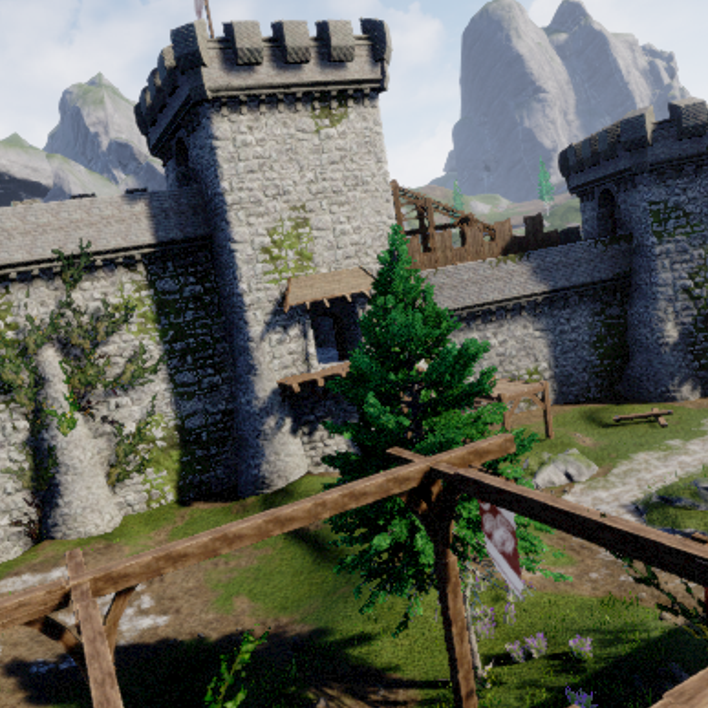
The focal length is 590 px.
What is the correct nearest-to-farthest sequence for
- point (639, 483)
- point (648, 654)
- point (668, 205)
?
point (648, 654) → point (639, 483) → point (668, 205)

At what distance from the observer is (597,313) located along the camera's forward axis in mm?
40306

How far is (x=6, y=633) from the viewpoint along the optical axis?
19183 millimetres

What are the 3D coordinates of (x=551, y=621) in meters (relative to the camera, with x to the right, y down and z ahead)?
(5.45, 7.61, 17.53)

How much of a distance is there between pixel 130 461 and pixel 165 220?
12568 mm

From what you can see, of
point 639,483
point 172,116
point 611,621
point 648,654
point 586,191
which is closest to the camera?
point 648,654

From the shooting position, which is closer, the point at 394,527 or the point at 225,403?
the point at 394,527

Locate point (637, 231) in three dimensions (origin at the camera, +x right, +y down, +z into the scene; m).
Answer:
(16.95, -7.50, 39.13)

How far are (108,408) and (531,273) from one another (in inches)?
1037

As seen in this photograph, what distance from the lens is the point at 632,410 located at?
124ft

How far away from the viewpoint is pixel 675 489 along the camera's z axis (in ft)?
80.8

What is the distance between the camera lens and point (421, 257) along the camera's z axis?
1448 inches

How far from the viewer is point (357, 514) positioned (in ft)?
43.6

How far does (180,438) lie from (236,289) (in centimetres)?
860

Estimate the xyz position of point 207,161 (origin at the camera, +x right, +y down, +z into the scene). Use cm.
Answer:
(-740, -954, 2844)

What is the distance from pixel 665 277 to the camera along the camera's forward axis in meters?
38.3

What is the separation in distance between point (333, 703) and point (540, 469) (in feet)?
56.4

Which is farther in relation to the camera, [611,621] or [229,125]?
[229,125]

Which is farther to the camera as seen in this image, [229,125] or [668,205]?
[668,205]

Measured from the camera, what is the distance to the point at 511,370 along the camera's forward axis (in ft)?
128

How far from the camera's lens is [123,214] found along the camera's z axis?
27.9 metres

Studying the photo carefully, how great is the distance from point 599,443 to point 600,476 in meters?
4.44

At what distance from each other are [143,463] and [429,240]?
21.8m
